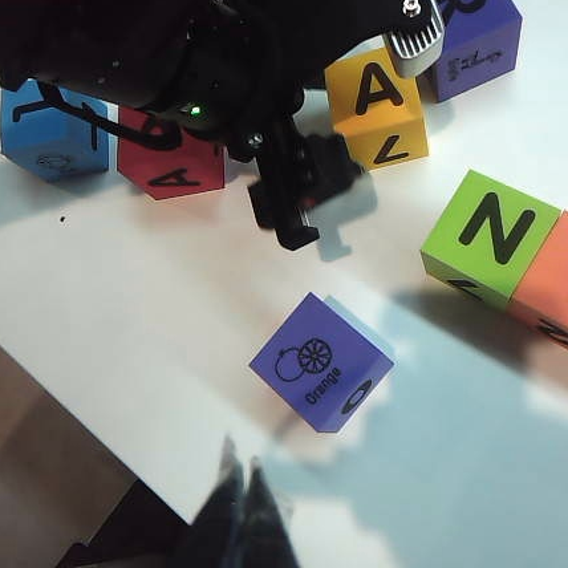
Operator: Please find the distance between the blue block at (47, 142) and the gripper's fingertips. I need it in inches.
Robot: About 14 inches from the blue block at (47, 142).
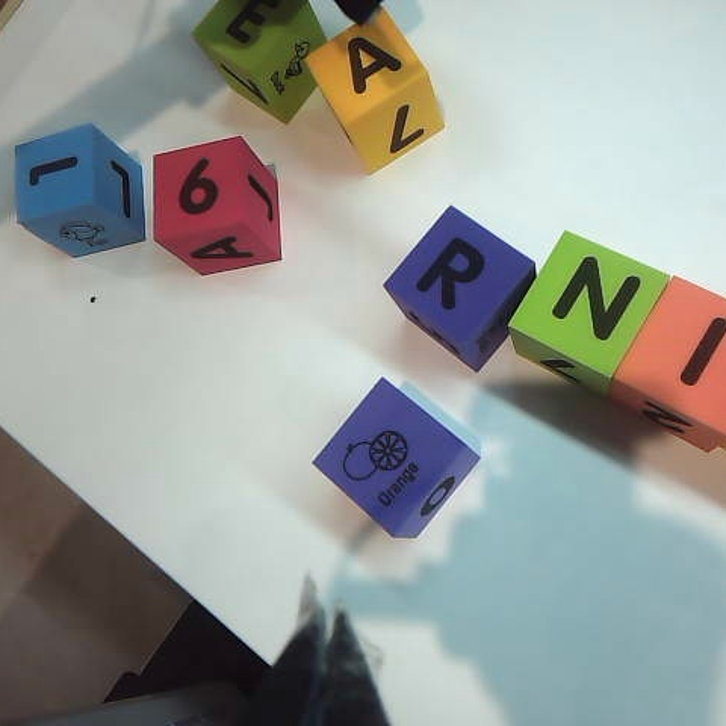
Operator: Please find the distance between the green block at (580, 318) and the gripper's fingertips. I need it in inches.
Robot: About 9 inches from the green block at (580, 318).
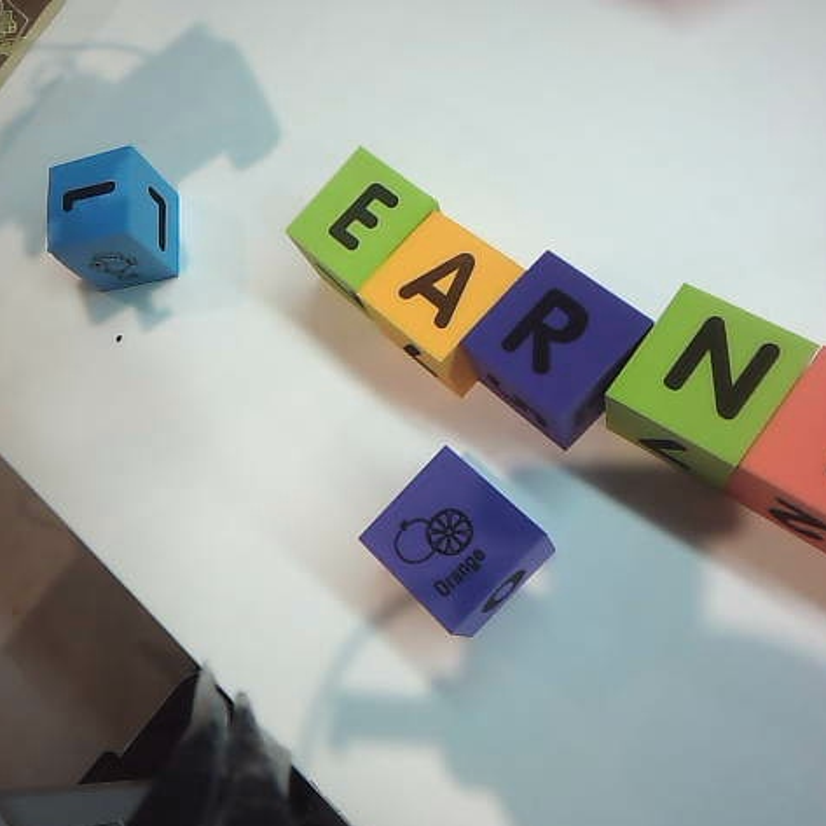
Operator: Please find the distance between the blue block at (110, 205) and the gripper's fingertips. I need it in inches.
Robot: About 14 inches from the blue block at (110, 205).
